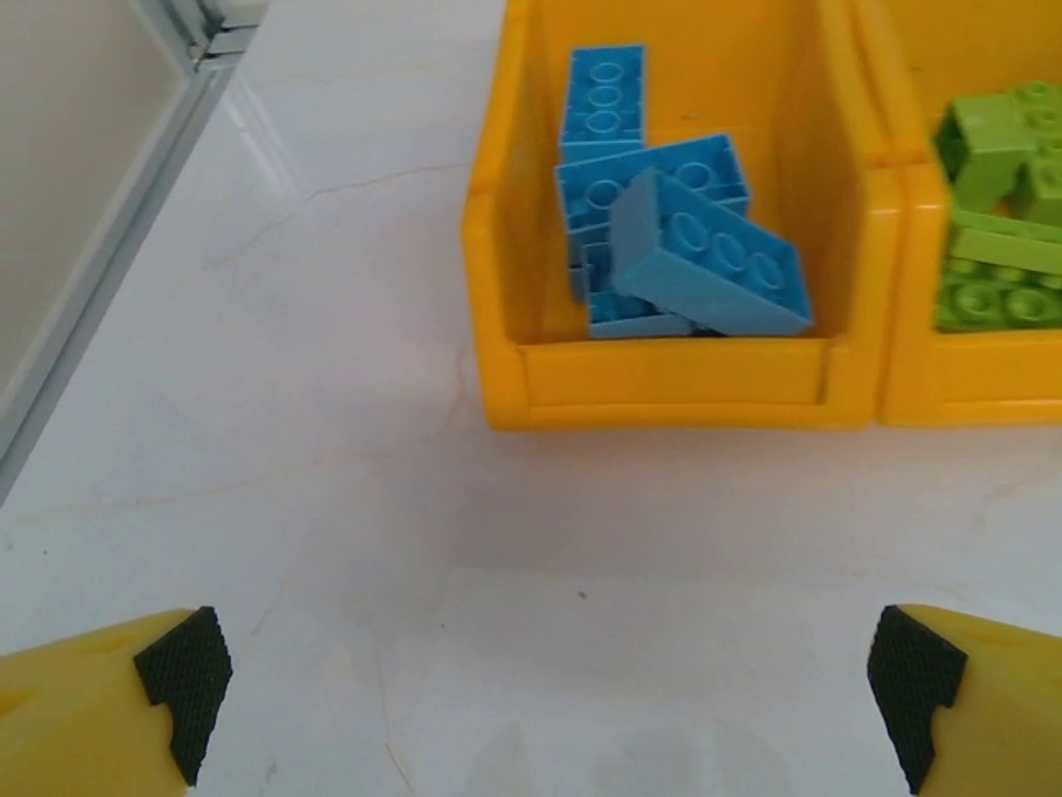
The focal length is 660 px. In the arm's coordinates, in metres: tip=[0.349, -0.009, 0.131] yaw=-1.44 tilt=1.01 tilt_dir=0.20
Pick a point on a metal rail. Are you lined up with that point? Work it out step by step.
Metal rail: pixel (116, 249)
Where the gripper would land if lowered vertically: (590, 723)
Gap right in the image ≈ -0.241 m
Gap up in the image ≈ 0.231 m
Image right, in the arm's axes = (cos(yaw), sin(yaw)) = (cos(-1.44), sin(-1.44)) = (0.130, -0.991)
Image up, in the arm's axes = (-sin(yaw), cos(yaw)) = (0.991, 0.130)
Move = gap right × image right + gap up × image up = -0.241 × (0.130, -0.991) + 0.231 × (0.991, 0.130) = (0.198, 0.269) m
Target = tip + move = (0.349, -0.009) + (0.198, 0.269) = (0.547, 0.260) m
Distance to move = √(0.198² + 0.269²) = 0.334 m
Lined up (within 0.02 m)? 0.334 ≥ 0.02, so no
